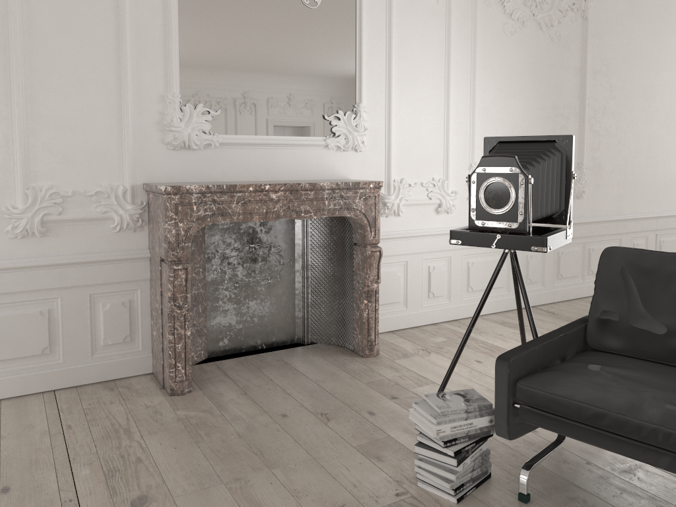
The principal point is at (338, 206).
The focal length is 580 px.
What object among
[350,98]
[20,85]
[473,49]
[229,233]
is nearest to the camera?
[20,85]

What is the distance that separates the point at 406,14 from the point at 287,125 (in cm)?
137

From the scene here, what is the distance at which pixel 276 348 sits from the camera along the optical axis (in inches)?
170

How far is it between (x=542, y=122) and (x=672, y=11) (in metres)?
2.34

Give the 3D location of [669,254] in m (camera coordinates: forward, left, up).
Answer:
(2.68, -1.52, -0.22)

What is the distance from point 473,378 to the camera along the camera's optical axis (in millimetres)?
3713

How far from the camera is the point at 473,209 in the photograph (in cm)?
303

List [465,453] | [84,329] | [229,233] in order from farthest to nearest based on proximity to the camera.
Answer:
[229,233] → [84,329] → [465,453]

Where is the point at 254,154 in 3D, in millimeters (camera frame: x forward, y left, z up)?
(4064, 582, 362)

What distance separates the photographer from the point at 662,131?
6.40 m

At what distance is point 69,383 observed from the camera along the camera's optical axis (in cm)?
355

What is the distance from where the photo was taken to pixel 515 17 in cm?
517

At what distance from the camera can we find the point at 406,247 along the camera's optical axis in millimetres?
4741

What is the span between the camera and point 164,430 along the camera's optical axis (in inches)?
118

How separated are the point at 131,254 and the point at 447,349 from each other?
2.32 metres

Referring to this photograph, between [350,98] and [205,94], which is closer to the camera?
[205,94]

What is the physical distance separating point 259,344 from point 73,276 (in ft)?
4.62

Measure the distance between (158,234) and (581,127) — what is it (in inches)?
166

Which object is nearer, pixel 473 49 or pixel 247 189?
pixel 247 189

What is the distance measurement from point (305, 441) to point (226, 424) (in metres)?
0.46

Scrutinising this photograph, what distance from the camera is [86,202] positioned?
355 cm

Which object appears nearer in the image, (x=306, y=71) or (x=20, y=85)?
(x=20, y=85)

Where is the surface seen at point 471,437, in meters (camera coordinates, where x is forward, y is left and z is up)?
(2.43, -0.55, -0.96)
